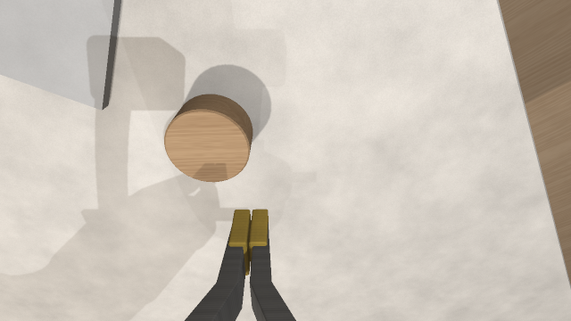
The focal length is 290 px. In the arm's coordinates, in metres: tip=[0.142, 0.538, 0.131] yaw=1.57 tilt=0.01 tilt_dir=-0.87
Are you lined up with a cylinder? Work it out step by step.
Cylinder: at (210, 138)
Spot straight below the gripper: (265, 108)
Error right in the picture ≈ -0.035 m
Error up in the picture ≈ -0.008 m
Picture right, in the arm's axes = (cos(yaw), sin(yaw)) = (cos(1.57), sin(1.57)) = (0.001, 1.000)
Picture up, in the arm's axes = (-sin(yaw), cos(yaw)) = (-1.000, 0.001)
Move = error right × picture right + error up × picture up = -0.035 × (0.001, 1.000) + (-0.008) × (-1.000, 0.001) = (0.008, -0.035) m
Goal = tip + move = (0.142, 0.538) + (0.008, -0.035) = (0.150, 0.503) m
Distance to move = √(0.008² + (-0.035)²) = 0.036 m
Lined up (within 0.02 m)? 0.036 ≥ 0.02, so no
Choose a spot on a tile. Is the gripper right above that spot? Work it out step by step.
Tile: at (61, 46)
Spot straight below the gripper: (265, 108)
Error right in the picture ≈ -0.121 m
Error up in the picture ≈ 0.044 m
Picture right, in the arm's axes = (cos(yaw), sin(yaw)) = (cos(1.57), sin(1.57)) = (0.001, 1.000)
Picture up, in the arm's axes = (-sin(yaw), cos(yaw)) = (-1.000, 0.001)
Move = error right × picture right + error up × picture up = -0.121 × (0.001, 1.000) + 0.044 × (-1.000, 0.001) = (-0.044, -0.121) m
Goal = tip + move = (0.142, 0.538) + (-0.044, -0.121) = (0.098, 0.417) m
Distance to move = √((-0.044)² + (-0.121)²) = 0.129 m
Lined up (within 0.02 m)? 0.129 ≥ 0.02, so no
